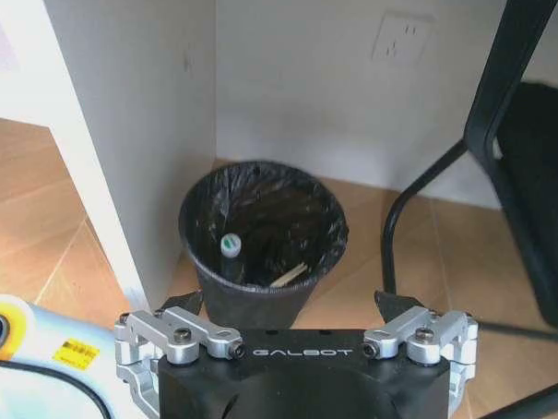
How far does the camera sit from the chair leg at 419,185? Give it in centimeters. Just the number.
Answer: 77.6
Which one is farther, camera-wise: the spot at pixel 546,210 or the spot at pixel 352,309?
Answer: spot at pixel 352,309
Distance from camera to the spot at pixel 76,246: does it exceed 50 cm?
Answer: yep
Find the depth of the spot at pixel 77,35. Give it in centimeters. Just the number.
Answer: 27.2
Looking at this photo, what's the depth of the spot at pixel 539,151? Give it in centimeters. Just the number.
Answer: 40.7
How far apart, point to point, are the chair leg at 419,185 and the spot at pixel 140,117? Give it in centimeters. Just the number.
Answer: 58.4
